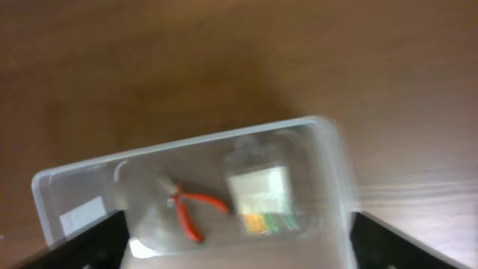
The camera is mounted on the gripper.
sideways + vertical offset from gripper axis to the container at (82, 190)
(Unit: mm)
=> The alignment correction needed for the container at (82, 190) in the gripper's frame is 204 mm left and 127 mm down.
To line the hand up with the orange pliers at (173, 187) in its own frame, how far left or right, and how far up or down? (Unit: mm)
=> Move the gripper 91 mm left and 141 mm down.
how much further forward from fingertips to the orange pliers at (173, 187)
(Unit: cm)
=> 20.8 cm forward.
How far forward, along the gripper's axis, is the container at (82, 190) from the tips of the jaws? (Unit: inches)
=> The container at (82, 190) is 7.2 in ahead.
